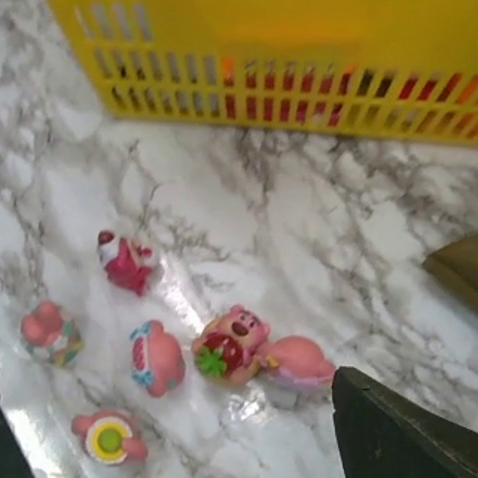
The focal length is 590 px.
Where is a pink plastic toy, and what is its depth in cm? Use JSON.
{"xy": [157, 350], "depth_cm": 43.2}
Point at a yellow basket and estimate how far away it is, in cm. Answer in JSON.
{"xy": [447, 42], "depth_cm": 39.6}
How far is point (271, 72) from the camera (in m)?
0.46
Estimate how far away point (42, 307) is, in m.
0.43
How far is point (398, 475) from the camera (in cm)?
10.2
